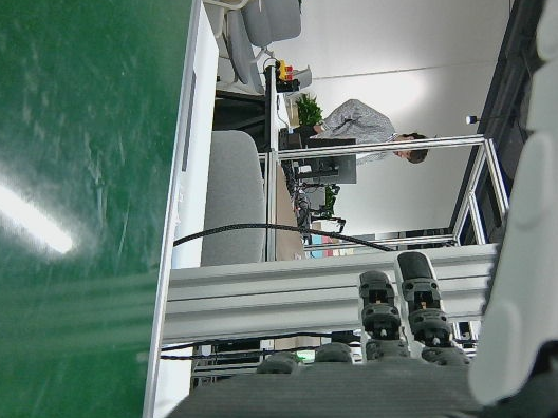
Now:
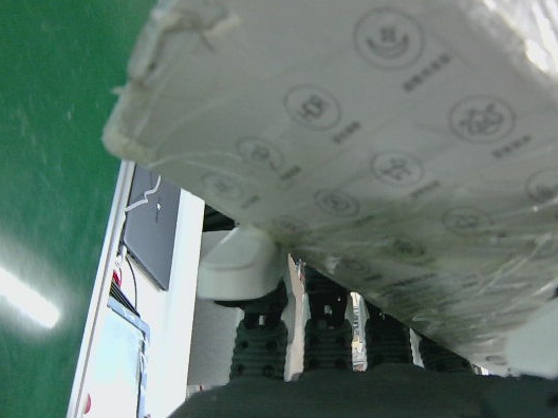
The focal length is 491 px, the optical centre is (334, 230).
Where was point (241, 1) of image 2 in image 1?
out of view
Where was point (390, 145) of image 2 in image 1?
out of view
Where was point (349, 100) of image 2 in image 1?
out of view
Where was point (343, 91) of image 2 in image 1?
out of view
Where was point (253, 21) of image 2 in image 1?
out of view
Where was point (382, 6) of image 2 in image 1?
out of view
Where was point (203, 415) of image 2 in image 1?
on the gripper
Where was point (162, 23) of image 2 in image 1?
out of view
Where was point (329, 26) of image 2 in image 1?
out of view
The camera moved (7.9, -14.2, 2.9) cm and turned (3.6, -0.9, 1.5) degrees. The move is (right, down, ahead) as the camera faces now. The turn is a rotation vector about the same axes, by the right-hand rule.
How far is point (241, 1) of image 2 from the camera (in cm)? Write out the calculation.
Match in image 1: out of view, so can't triangulate
Depth by eye ≈ 6.6 cm
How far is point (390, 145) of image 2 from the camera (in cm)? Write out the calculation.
Match in image 1: out of view, so can't triangulate
Depth by eye ≈ 8.2 cm
